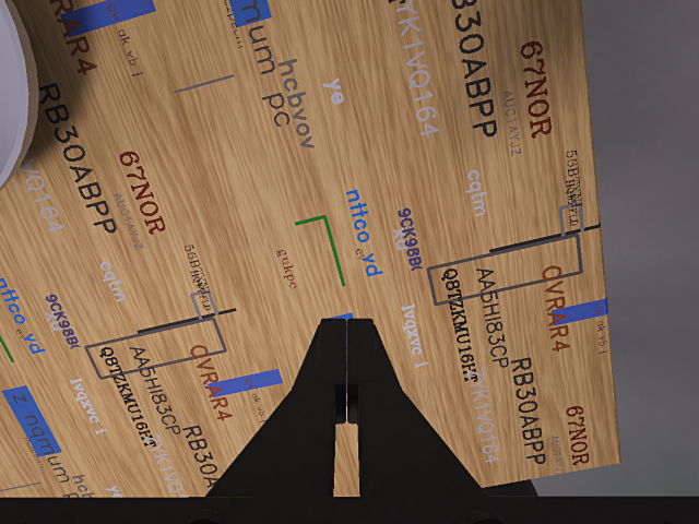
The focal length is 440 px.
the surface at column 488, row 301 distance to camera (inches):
9.6
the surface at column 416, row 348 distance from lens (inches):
10.0
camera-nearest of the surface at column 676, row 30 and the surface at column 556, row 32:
surface at column 556, row 32
